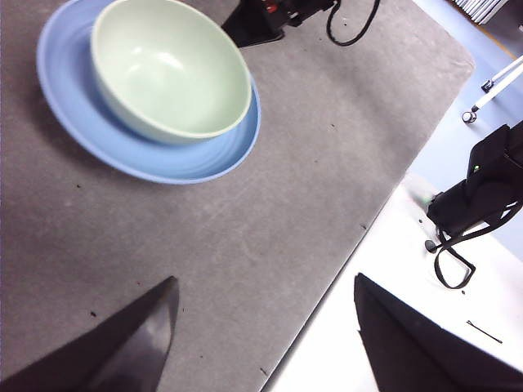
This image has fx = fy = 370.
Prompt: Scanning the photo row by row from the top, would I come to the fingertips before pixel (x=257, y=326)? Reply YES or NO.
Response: YES.

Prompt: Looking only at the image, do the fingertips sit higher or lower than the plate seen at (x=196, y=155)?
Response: Lower.

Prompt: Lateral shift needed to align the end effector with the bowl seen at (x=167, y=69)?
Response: 119 millimeters to the left.

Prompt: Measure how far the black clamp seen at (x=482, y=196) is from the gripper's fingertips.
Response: 420 millimeters.

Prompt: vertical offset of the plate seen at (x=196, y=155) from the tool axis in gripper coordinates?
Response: 31 millimeters down.

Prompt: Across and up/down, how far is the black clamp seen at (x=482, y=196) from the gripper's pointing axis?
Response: 259 millimeters to the right, 87 millimeters down.

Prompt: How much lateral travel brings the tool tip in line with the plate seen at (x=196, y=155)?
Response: 80 millimeters to the left.

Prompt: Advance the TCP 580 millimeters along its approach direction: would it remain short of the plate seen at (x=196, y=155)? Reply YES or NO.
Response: NO.

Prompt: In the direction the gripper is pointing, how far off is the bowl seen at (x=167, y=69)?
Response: 362 millimeters.

